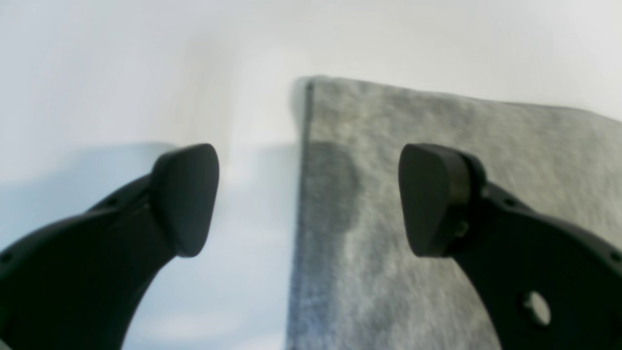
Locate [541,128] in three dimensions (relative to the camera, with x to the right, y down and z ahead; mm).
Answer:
(124, -27, 143)

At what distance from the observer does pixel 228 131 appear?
0.14 meters

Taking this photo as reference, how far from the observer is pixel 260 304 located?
0.12 metres

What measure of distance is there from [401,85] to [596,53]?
4.93 inches

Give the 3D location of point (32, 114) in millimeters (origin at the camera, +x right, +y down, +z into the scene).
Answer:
(-143, -32, 130)

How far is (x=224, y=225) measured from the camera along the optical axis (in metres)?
0.13

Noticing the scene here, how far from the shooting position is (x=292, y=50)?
14.7 centimetres

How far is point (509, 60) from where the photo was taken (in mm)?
153

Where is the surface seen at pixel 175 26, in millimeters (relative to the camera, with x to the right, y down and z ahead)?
(-79, -84, 146)

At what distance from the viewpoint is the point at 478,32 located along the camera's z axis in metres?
0.15

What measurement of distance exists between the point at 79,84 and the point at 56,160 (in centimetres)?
4.1

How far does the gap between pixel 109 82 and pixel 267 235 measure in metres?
0.12

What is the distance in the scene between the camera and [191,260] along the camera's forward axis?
0.406 feet

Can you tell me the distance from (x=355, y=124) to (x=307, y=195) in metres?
0.04

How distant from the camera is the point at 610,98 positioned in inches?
5.95

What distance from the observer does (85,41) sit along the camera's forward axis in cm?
14.1

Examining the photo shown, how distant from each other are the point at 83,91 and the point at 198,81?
0.191 feet

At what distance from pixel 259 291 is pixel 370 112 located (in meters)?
0.10
